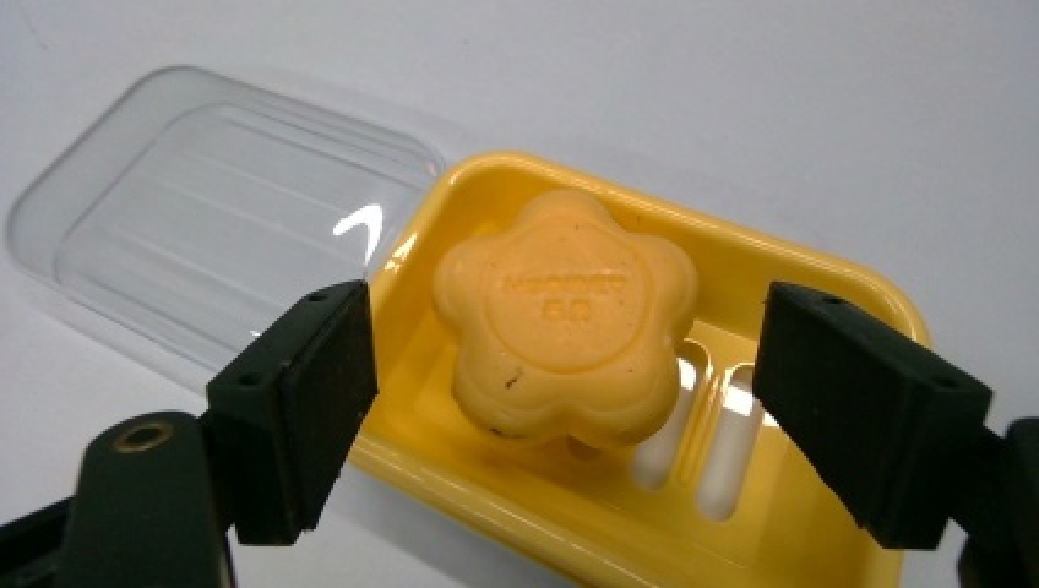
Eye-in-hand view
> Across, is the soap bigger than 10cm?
No.
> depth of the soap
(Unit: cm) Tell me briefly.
Around 12cm.
